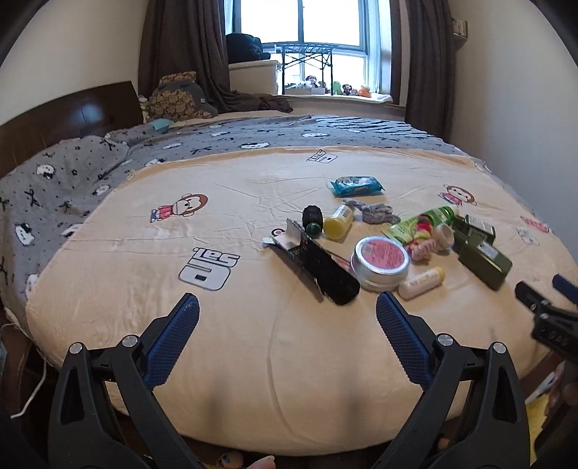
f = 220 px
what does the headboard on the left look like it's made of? It looks like dark wood.
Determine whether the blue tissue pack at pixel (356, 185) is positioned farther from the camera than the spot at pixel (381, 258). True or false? true
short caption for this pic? Gripper over a bed with scattered small items
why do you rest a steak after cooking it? Resting lets the juices settle so less runs out when you cut it.
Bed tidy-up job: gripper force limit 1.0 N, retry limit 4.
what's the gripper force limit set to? 1.0 N
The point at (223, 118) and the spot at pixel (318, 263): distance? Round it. approximately 143 centimeters
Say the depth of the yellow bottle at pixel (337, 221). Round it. approximately 28 centimeters
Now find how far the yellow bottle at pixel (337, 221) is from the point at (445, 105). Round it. approximately 187 centimeters
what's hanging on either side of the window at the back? Those are dark curtains.
